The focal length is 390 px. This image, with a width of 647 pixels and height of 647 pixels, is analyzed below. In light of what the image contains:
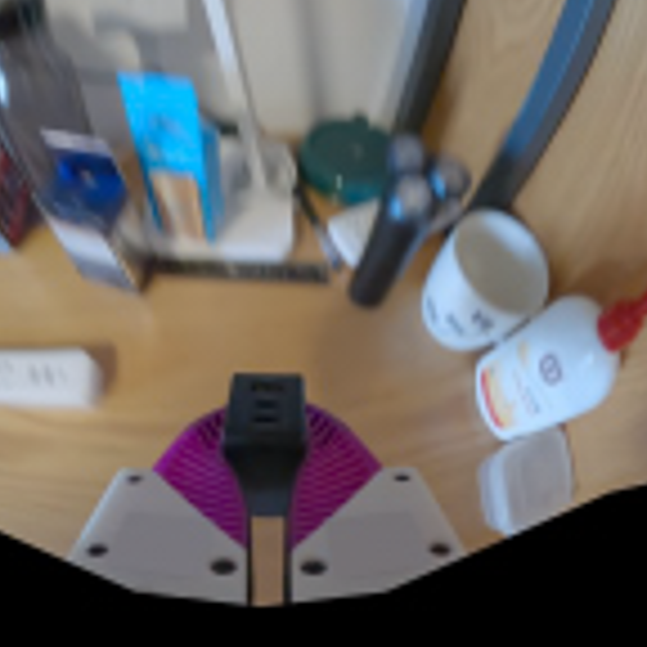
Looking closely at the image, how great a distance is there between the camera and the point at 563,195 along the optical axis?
0.260 meters

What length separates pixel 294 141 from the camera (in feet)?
1.442

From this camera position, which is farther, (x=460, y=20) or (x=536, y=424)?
(x=460, y=20)

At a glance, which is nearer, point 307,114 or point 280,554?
point 280,554

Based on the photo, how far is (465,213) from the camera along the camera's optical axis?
36.1cm

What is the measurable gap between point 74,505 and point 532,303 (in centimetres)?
39.6

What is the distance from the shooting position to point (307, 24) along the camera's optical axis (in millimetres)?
325

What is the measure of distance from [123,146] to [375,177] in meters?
0.295

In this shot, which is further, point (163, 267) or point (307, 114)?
point (307, 114)

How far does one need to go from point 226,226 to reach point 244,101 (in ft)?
0.399

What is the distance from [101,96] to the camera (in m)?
0.333

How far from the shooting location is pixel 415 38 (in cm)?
34.4

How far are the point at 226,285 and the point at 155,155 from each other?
0.138 m

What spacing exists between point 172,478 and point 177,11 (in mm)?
344

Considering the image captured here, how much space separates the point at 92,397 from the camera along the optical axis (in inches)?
10.51

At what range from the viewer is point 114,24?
0.228 meters

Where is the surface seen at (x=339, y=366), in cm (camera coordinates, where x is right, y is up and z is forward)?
(1.4, -3.6, 33.1)

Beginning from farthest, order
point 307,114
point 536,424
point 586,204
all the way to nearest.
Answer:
point 307,114, point 536,424, point 586,204

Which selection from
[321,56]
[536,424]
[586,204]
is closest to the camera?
[586,204]

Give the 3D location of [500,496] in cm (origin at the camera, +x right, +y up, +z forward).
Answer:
(14.5, -14.4, 26.7)

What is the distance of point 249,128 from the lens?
0.897 ft

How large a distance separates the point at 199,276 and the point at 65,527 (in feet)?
0.854

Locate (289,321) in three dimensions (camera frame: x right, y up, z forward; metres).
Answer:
(-0.029, 0.002, 0.340)
